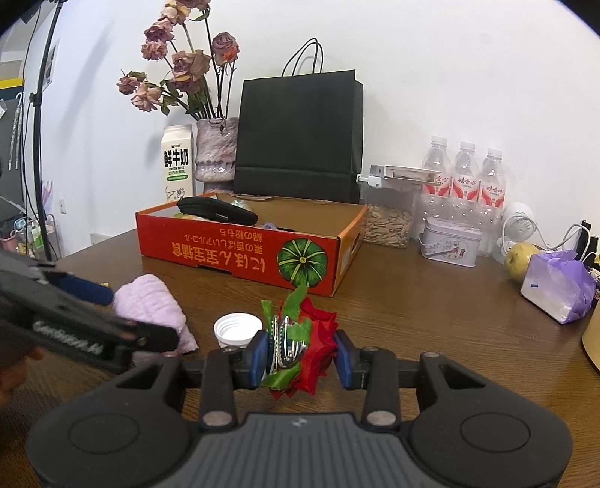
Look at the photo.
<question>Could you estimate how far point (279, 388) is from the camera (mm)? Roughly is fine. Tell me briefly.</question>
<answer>The camera is 120mm from point (279, 388).</answer>
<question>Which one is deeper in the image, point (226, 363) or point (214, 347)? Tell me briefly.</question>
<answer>The farther one is point (214, 347).</answer>
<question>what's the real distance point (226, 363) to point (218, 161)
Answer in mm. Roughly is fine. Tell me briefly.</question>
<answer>I'd say 557mm.</answer>
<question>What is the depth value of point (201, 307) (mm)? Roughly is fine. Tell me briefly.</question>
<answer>The depth is 279mm.</answer>
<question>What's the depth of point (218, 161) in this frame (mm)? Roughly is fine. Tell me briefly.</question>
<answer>It's 549mm away.</answer>
